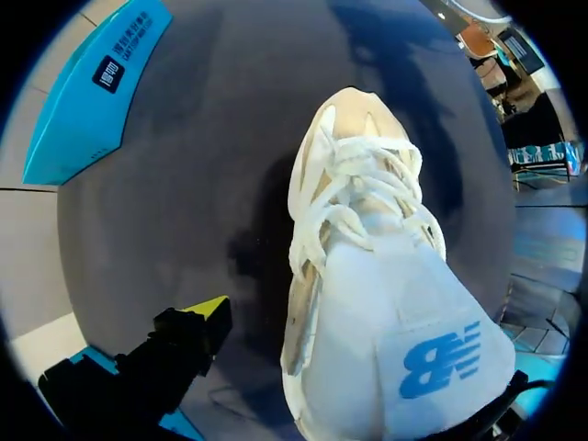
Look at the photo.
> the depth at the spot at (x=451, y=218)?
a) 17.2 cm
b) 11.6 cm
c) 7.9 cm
a
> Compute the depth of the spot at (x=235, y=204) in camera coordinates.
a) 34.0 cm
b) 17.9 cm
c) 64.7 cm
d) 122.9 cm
b
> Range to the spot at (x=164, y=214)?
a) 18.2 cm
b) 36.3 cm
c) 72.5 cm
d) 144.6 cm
a
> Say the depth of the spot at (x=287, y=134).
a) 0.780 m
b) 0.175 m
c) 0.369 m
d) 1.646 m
b
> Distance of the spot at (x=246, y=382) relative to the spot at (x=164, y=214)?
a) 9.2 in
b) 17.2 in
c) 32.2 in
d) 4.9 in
a
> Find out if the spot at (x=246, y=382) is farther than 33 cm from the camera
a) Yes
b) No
b
